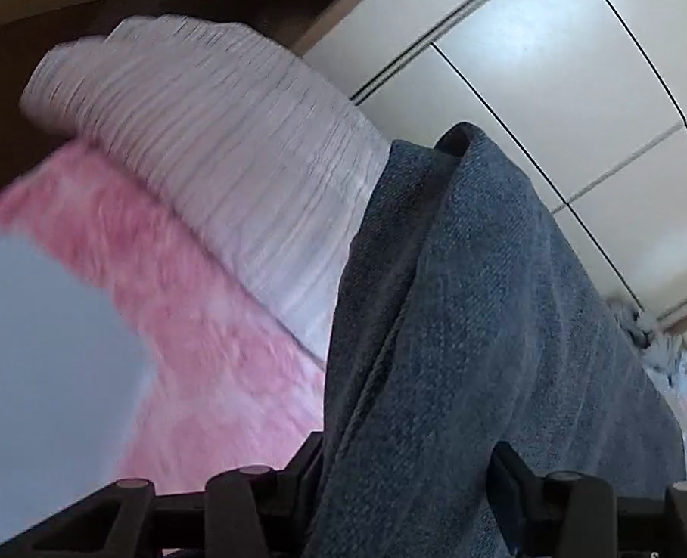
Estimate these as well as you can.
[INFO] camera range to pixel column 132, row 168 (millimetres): 700
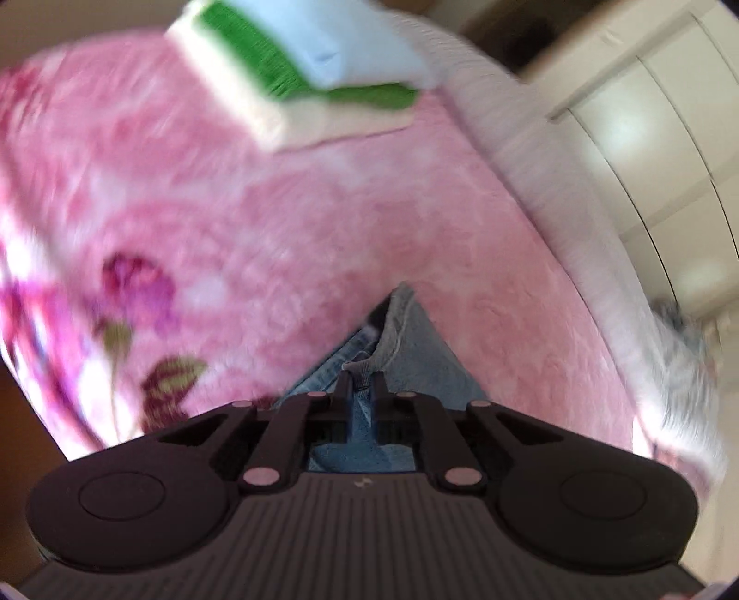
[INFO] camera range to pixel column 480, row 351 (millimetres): 374
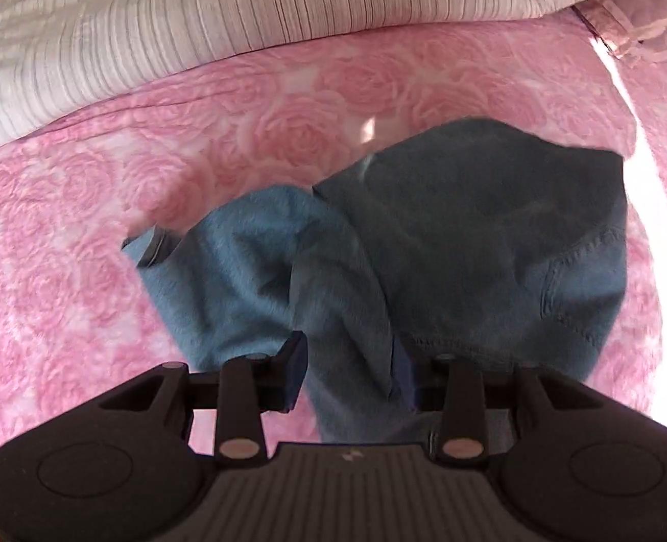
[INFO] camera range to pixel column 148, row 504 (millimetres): 45
